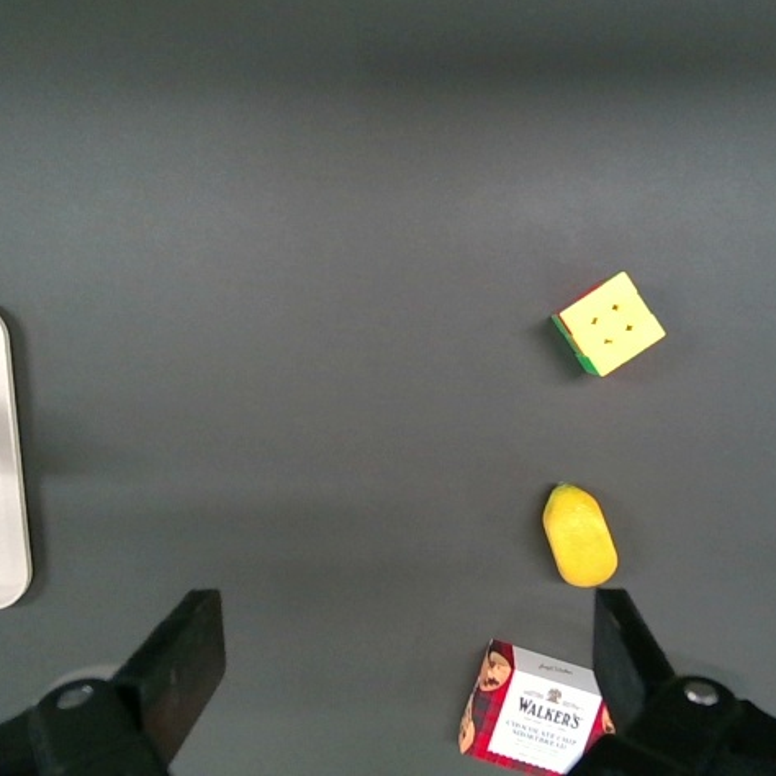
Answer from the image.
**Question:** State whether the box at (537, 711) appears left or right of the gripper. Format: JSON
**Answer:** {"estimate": "right"}

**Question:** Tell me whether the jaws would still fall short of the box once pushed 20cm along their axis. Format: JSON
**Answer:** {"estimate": true}

